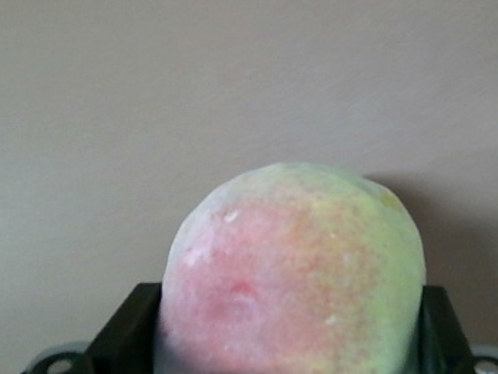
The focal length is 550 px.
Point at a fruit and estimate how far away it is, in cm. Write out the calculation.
Position in the image: (293, 279)
Endpoints: (161, 305), (419, 305)
Span in pixels = 419 - 161 = 258 px
True span: about 6.4 cm
Distance = focal length * true span / span in pixels = 550 * 6.4 / 258 = 13.6 cm
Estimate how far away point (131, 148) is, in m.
0.239
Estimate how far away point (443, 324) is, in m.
0.129
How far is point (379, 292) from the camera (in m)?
0.127
